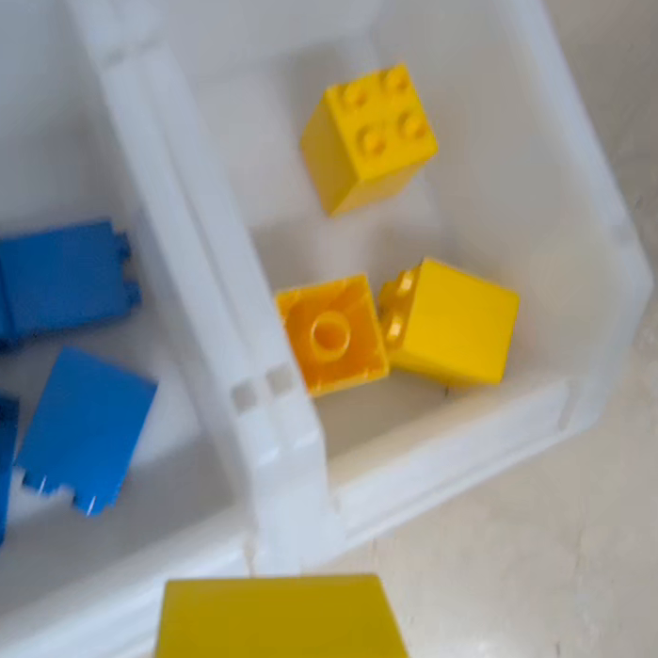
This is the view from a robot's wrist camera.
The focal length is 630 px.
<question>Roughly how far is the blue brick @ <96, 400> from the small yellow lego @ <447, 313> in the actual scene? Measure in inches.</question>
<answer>4.7</answer>
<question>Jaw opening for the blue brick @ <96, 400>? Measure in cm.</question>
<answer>3.1</answer>
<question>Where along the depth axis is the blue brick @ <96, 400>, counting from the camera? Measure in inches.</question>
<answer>7.7</answer>
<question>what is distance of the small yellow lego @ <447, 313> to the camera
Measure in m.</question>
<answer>0.221</answer>
